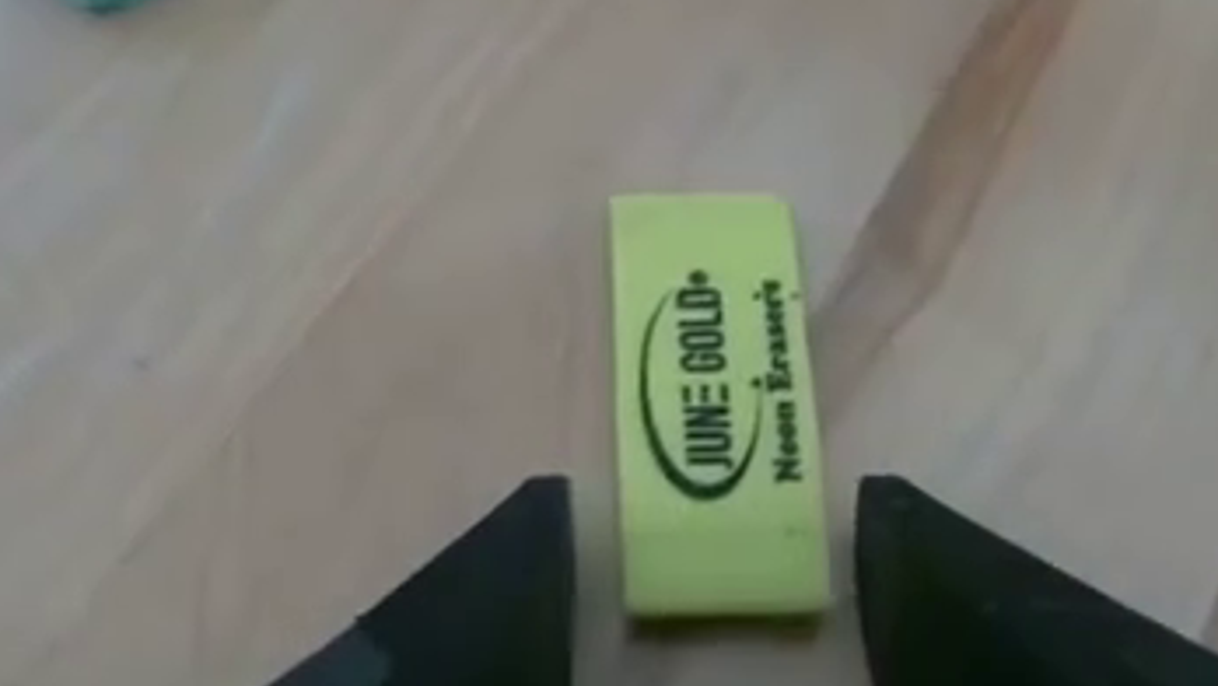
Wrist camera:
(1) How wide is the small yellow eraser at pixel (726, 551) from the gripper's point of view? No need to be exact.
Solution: It measures about 2 centimeters.
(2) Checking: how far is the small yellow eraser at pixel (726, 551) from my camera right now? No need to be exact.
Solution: The depth is 10 centimeters.
